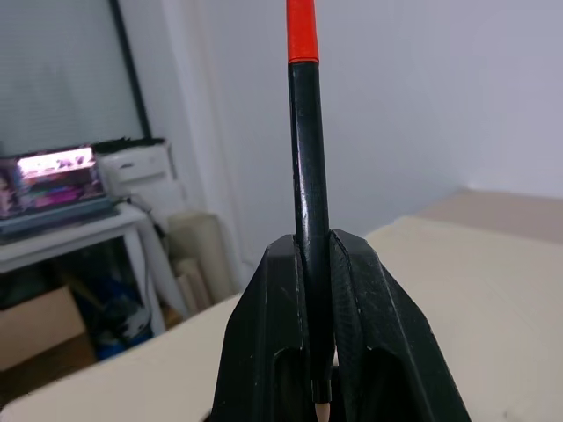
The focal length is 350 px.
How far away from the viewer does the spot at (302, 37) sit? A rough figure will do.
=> 11 cm.
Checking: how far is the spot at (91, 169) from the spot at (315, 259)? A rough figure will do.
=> 124 cm.
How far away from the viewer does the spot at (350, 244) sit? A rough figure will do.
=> 8 cm.
